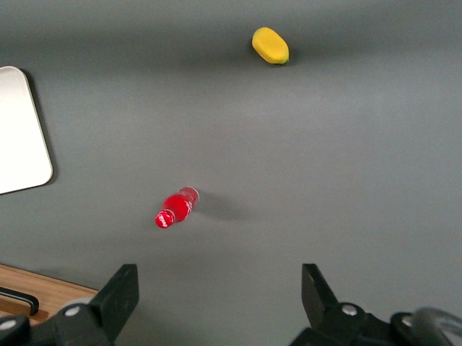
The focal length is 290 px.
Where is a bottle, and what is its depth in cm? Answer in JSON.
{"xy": [175, 207], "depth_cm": 49.1}
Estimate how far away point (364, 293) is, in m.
0.658
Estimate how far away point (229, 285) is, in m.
0.657
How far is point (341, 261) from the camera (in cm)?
64.3
